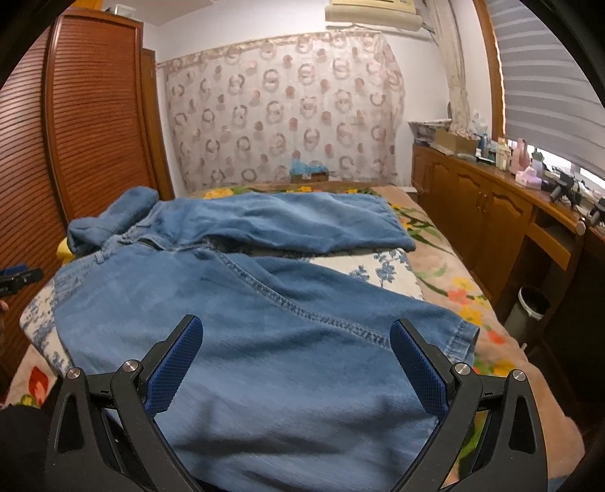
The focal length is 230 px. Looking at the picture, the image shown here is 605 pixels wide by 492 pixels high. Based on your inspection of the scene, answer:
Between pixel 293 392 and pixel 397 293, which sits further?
pixel 397 293

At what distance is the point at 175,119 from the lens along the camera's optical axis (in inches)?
73.10

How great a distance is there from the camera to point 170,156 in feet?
6.79

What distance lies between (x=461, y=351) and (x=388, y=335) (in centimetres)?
7.3

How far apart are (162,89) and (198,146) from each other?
814mm

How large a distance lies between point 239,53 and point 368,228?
2.24m

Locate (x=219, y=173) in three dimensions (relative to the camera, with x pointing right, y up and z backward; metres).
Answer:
(-0.766, 0.770, -2.162)

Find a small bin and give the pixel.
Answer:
(528, 307)

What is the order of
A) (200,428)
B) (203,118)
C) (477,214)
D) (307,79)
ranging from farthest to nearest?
1. (203,118)
2. (307,79)
3. (477,214)
4. (200,428)

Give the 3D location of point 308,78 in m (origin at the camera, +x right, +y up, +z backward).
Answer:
(0.110, 1.524, -1.663)

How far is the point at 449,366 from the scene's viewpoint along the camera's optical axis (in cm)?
6.5

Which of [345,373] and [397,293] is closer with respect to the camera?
[345,373]

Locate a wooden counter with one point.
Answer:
(511, 211)

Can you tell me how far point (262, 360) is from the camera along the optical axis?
17.8 cm

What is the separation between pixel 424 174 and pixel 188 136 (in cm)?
227.7

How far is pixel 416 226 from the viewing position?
0.91 metres

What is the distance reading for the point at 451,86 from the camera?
1272mm

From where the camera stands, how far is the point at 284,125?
1.91m

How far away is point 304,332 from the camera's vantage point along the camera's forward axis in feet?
0.63
